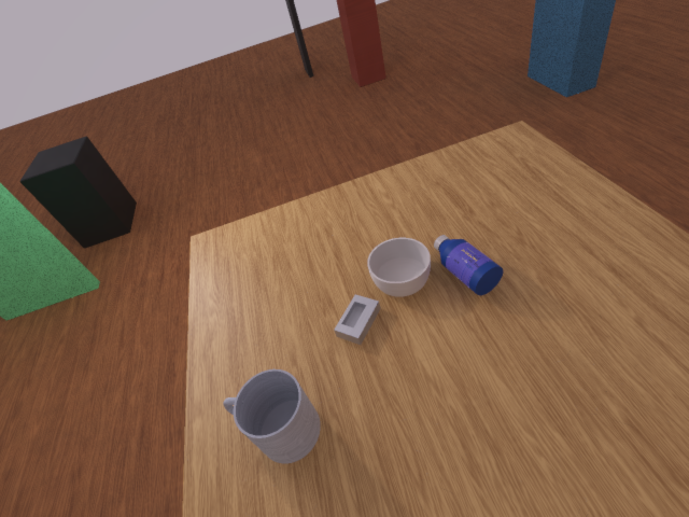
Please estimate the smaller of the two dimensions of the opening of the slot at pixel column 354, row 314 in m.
Approximately 0.023 m
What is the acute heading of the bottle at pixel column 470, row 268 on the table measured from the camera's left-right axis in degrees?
Approximately 60°
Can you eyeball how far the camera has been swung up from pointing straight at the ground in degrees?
Approximately 46°
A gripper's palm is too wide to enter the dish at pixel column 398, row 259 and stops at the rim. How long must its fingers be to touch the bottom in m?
Approximately 0.043 m
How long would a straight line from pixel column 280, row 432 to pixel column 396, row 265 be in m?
Approximately 0.377 m
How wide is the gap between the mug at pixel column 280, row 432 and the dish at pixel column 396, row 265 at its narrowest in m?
Approximately 0.223 m
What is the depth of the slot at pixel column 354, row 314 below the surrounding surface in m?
Approximately 0.011 m
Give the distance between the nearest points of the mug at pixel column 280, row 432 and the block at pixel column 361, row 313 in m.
Approximately 0.118 m
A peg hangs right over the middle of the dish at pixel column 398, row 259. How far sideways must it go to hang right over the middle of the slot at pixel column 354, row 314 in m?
Approximately 0.123 m
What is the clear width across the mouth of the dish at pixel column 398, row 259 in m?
Approximately 0.104 m
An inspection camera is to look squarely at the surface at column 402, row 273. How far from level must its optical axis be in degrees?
Approximately 90°
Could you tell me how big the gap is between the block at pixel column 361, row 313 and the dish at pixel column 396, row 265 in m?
Approximately 0.025 m
